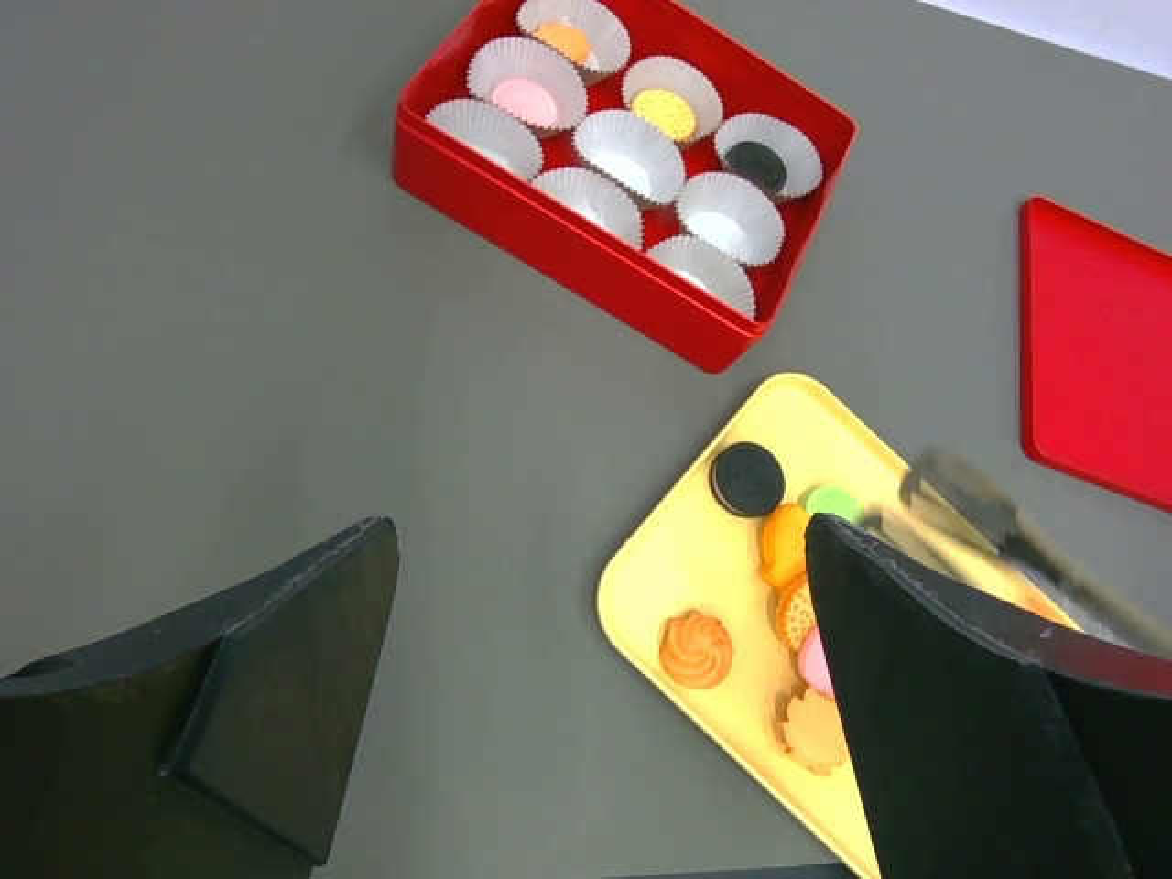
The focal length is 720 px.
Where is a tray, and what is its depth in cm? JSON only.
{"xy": [1096, 288], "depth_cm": 59.7}
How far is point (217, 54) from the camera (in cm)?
43.3
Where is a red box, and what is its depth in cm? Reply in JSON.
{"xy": [436, 169], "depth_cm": 41.0}
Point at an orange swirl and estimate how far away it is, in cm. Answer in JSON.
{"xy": [698, 645], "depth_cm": 38.4}
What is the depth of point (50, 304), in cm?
36.0
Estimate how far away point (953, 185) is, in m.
0.590
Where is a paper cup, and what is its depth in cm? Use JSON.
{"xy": [722, 209], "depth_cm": 48.5}
